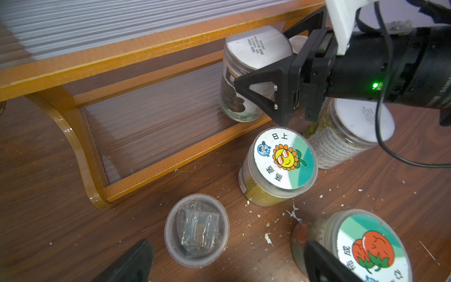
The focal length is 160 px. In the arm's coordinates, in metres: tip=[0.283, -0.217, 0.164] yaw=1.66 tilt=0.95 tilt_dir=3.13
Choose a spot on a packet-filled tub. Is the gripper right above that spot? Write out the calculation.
Packet-filled tub: pixel (196, 227)
Going straight down, the gripper lands at: (215, 240)
Error right in the image ≈ -0.020 m
Error up in the image ≈ 0.013 m
Image right, in the arm's axes = (cos(yaw), sin(yaw)) = (cos(1.66), sin(1.66)) = (-0.089, 0.996)
Image up, in the arm's axes = (-sin(yaw), cos(yaw)) = (-0.996, -0.089)
Move = error right × image right + error up × image up = -0.020 × (-0.089, 0.996) + 0.013 × (-0.996, -0.089) = (-0.011, -0.021) m
New position = tip + move = (0.283, -0.217) + (-0.011, -0.021) = (0.272, -0.238) m
Distance to move = √((-0.011)² + (-0.021)²) = 0.024 m
Lined up (within 0.02 m)? 0.024 ≥ 0.02, so no
